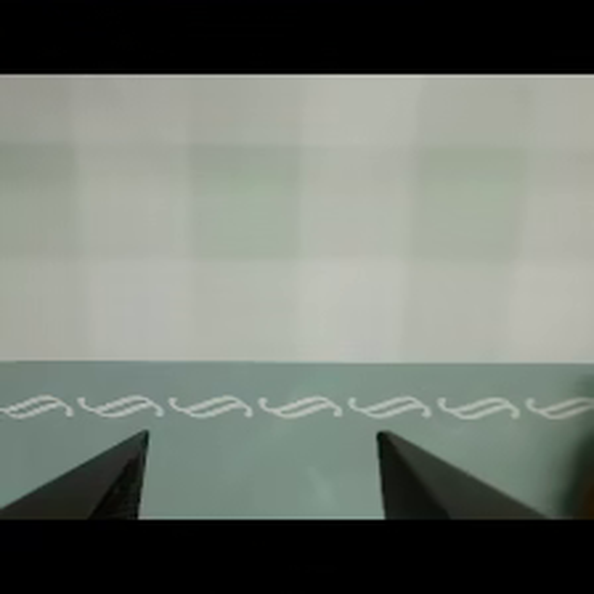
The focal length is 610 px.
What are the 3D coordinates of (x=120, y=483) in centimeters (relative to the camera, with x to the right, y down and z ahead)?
(-3.7, 4.2, 16.4)

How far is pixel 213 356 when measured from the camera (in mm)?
258

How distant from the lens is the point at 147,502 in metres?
0.274

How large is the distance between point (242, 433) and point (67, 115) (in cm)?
14.7

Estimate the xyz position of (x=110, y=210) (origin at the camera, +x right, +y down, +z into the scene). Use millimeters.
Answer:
(-59, -47, 241)

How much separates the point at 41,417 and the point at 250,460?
9.3 cm

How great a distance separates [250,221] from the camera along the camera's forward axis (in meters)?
0.243

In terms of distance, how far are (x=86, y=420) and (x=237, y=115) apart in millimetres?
142

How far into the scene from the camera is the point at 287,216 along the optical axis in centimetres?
24.3

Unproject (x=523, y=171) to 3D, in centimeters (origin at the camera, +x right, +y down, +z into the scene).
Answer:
(10.4, -6.2, 23.8)

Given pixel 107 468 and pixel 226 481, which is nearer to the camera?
pixel 107 468

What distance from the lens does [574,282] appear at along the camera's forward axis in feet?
0.822

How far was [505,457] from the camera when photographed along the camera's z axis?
0.269m

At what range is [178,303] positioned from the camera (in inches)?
9.93

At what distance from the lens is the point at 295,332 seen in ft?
0.839

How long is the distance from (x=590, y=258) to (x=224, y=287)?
14.9 centimetres

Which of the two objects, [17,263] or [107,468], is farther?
[17,263]

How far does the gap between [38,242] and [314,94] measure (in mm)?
123

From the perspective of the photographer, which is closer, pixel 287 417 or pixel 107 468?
pixel 107 468

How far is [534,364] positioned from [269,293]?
0.117 m

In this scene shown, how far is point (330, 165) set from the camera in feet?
0.778
